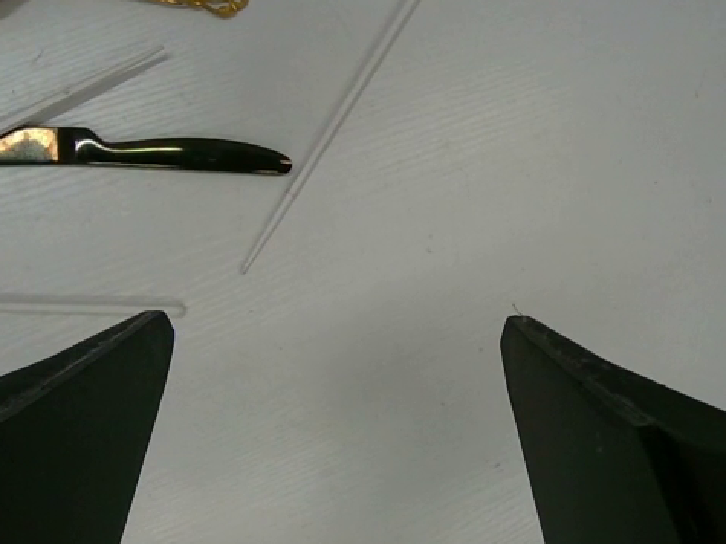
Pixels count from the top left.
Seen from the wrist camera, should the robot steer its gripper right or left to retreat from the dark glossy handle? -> right
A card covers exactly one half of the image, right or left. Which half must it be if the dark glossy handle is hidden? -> left
